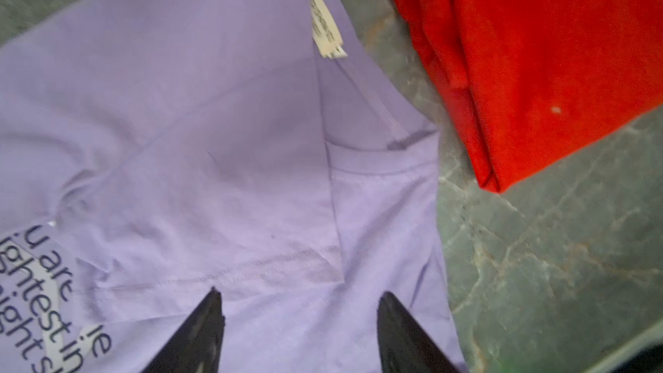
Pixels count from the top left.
<question>Within the frame, could more equal-width items be lined up side by side to the right of the red cloth at (545, 9) than to its left?</question>
<answer>No.</answer>
<question>Where, right or left, would the red cloth at (545, 9) be in a top-bottom flipped copy of the picture?</question>
<answer>Right.</answer>
